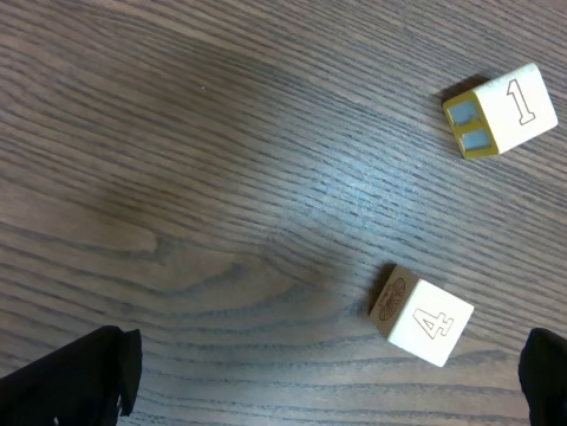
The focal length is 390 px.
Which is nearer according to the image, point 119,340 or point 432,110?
point 119,340

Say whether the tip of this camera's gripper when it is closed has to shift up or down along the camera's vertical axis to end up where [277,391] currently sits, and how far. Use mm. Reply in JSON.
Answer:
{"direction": "down", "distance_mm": 53}

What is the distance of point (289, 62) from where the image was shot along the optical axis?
0.583ft

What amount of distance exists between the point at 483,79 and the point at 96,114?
0.600 ft

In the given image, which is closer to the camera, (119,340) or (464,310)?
(119,340)

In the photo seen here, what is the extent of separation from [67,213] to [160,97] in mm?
65

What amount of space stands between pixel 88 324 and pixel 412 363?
157 millimetres

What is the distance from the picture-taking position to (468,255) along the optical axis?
0.19 m

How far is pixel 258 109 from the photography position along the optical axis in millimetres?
178

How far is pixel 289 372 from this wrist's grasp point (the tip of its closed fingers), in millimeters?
102

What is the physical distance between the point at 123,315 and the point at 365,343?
4.54 inches

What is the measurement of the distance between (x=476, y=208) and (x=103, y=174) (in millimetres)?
178

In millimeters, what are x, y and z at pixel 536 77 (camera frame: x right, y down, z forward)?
(108, -58, 154)

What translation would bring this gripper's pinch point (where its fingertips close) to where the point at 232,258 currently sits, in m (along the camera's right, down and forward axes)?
(-0.031, -0.013, 0.087)

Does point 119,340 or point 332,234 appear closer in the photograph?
point 119,340

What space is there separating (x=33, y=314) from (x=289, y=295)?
114 mm

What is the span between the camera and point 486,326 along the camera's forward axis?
191mm

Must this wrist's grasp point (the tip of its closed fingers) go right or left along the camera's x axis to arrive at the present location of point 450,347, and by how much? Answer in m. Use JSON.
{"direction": "right", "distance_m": 0.065}

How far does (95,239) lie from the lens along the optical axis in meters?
0.18

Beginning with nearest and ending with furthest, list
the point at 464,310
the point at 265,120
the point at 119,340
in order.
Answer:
the point at 119,340 → the point at 464,310 → the point at 265,120

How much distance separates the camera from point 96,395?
9.0 cm

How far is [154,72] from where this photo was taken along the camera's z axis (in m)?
0.17

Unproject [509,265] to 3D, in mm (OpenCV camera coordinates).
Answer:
(118, 27, 190)

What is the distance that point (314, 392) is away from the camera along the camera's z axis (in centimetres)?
18.8

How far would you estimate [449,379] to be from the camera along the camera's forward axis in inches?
7.56

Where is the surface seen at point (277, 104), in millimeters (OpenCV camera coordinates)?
(-3, -50, 179)

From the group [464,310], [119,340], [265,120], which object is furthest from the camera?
[265,120]
